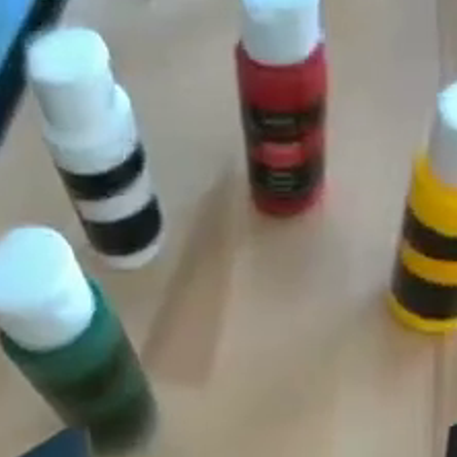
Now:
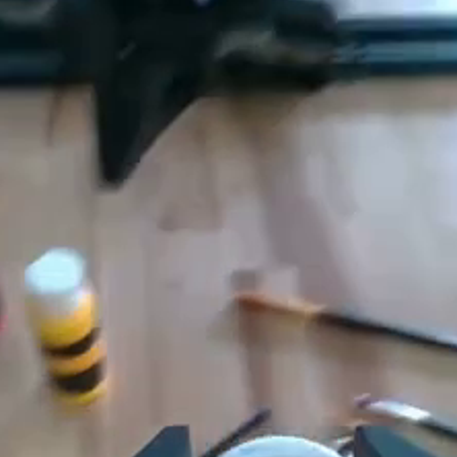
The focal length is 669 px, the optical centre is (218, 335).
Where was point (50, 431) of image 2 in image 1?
[386, 365]
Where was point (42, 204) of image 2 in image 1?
[381, 41]
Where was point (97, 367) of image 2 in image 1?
out of view
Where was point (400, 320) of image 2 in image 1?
out of view
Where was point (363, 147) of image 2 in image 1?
out of view
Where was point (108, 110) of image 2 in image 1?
out of view
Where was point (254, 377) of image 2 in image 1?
out of view
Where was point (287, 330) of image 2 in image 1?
out of view
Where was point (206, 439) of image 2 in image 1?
out of view
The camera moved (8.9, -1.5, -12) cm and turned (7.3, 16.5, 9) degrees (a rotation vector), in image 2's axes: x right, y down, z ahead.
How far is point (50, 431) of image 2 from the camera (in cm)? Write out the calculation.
Match in image 1: (386, 365)
Lens distortion: small
Without the rotation = (386, 365) rotated by (-7.3, -16.5, -9) degrees = (200, 438)
Disparity in x = 200 - 50 = 150 px
Pixels from centre = 200 - 218 = -18 px
Depth = (focal length × move right - pixels from centre × move ahead) / disparity = (669 × 8.9 - (-18) × (-12)) / 150 = (5954.1 - 216) / 150 = 5738.1 / 150 = 38.3 cm
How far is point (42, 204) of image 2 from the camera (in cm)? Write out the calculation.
Match in image 1: (381, 41)
Lens distortion: small
Without the rotation = (381, 41) rotated by (-7.3, -16.5, -9) degrees = (145, 137)
Disparity in x = 145 - 42 = 103 px
Pixels from centre = 145 - 218 = -73 px
Depth = (focal length × move right - pixels from centre × move ahead) / disparity = (669 × 8.9 - (-73) × (-12)) / 103 = (5954.1 - 876) / 103 = 5078.1 / 103 = 49.3 cm
